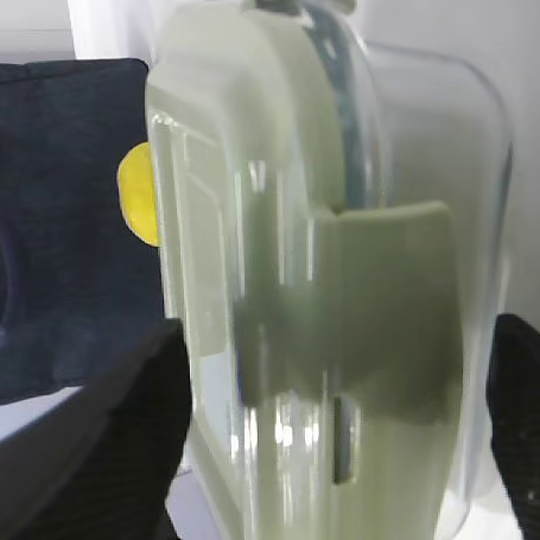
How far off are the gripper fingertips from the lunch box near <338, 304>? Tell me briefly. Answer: Distance from the fingertips to the lunch box near <338, 304>: 34mm.
